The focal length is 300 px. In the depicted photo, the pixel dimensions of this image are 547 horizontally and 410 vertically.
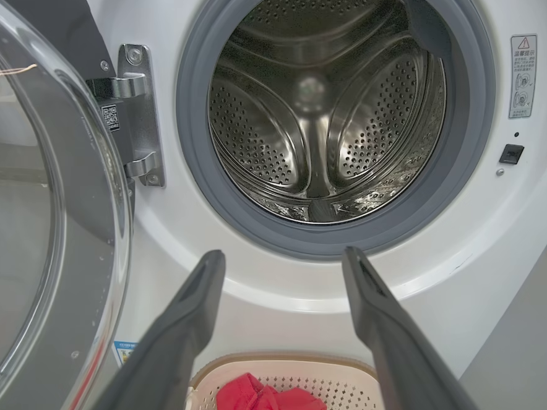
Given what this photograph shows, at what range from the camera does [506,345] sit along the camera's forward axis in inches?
24.85

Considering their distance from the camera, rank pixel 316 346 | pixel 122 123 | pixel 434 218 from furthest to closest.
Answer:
pixel 316 346, pixel 434 218, pixel 122 123

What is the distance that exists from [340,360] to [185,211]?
311 mm

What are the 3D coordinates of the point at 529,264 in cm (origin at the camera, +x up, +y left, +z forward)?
(-7.7, -32.8, 37.1)

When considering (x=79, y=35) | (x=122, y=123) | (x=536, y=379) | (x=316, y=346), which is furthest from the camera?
(x=536, y=379)

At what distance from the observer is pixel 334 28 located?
0.502 meters

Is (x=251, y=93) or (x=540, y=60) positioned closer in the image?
(x=540, y=60)

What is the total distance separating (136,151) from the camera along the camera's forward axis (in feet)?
0.967

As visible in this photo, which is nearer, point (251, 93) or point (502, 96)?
point (502, 96)

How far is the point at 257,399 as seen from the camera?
1.378 feet

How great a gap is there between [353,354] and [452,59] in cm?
41.3

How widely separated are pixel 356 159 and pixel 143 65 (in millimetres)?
468

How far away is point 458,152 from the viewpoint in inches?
12.44

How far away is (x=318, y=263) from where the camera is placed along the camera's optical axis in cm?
39.8

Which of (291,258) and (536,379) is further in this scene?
(536,379)

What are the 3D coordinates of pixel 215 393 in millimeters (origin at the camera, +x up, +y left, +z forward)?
(-268, 84, 438)

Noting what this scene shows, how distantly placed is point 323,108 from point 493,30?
350mm

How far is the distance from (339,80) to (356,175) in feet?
0.659

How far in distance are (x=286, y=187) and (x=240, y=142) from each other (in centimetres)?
13.7

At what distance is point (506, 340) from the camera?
642 millimetres

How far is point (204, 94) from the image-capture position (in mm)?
282

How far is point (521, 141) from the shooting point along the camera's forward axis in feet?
1.012

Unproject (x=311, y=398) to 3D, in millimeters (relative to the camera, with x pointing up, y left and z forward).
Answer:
(-289, -56, 454)
